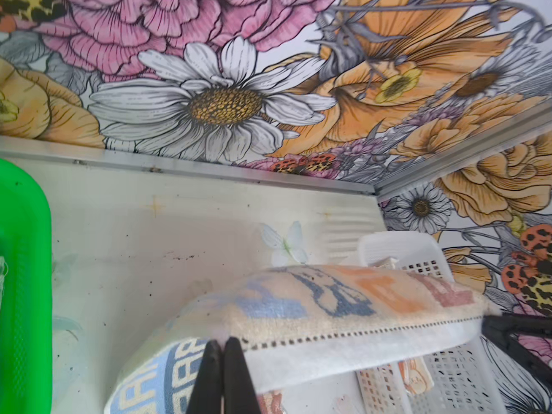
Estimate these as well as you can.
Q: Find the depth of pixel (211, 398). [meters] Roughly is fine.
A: Around 0.07 m.
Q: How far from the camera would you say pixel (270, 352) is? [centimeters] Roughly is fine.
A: Around 11 cm.
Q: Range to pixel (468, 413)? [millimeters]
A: Around 607 mm.
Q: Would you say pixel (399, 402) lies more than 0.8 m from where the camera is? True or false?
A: False.
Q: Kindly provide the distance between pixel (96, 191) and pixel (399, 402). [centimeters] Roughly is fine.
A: Around 51 cm.
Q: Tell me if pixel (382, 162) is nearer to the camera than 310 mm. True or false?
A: False.
